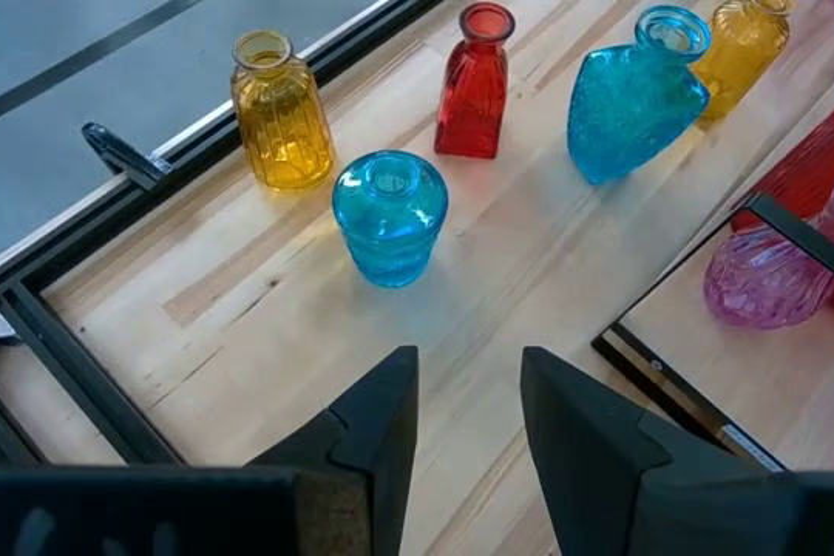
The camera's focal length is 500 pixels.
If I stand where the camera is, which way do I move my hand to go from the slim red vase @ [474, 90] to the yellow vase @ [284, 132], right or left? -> left
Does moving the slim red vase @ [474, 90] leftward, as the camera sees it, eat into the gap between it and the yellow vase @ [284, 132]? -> yes
